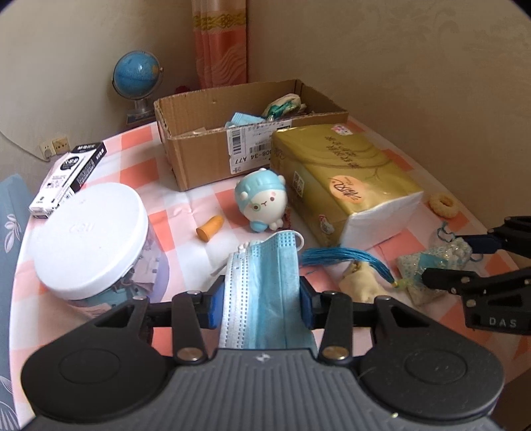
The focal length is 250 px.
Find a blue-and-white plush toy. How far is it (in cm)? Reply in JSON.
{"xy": [261, 195], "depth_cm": 20.7}
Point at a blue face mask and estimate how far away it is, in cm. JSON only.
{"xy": [261, 318], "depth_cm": 12.3}
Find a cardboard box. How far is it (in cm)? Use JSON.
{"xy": [201, 157], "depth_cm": 24.2}
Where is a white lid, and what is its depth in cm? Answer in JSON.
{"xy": [93, 238], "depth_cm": 13.4}
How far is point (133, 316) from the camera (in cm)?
7.6
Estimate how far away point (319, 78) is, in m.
0.47
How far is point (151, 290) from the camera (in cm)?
16.8
